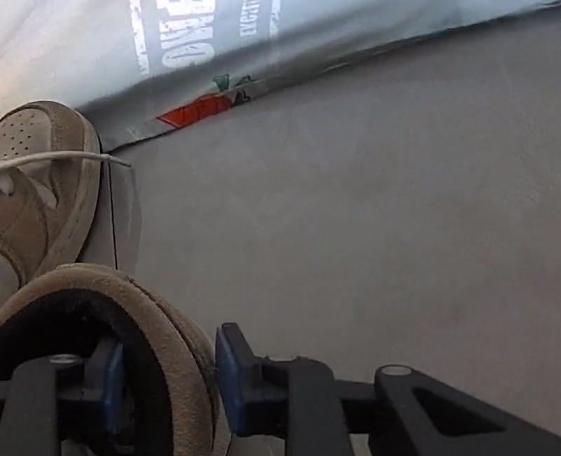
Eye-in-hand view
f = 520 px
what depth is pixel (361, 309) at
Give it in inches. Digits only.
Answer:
8.2
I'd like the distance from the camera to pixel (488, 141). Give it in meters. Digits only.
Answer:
0.239
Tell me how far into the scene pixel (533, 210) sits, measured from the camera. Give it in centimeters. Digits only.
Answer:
21.7
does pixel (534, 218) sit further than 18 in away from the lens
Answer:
No
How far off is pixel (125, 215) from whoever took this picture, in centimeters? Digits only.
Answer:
25.5
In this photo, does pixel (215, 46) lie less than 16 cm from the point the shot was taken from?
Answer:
No
